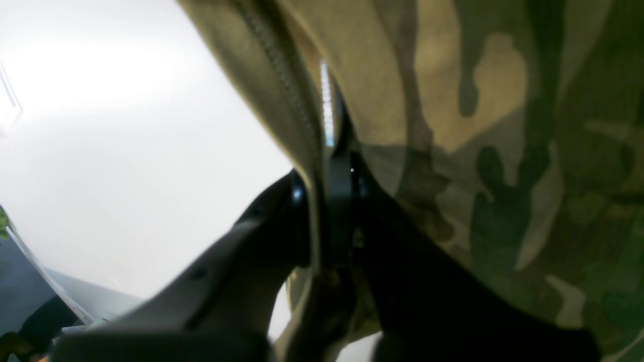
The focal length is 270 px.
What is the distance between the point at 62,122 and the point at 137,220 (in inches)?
4.53

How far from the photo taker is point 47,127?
255 millimetres

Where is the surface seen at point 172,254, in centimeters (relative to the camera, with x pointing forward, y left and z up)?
(30.7, 17.5, -7.9)

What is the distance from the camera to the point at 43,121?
0.25m

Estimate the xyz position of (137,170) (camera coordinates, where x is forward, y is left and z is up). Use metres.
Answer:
(0.225, 0.157, 0.011)

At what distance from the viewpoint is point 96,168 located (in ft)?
0.85

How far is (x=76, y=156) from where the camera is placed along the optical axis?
0.865 feet

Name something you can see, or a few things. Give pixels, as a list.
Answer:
- t-shirt [483,130]

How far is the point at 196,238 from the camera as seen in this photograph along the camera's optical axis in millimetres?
254

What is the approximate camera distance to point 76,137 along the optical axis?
0.24 meters

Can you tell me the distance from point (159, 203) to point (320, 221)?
0.21 meters

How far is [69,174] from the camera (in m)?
0.30

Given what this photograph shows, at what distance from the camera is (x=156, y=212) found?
0.26m
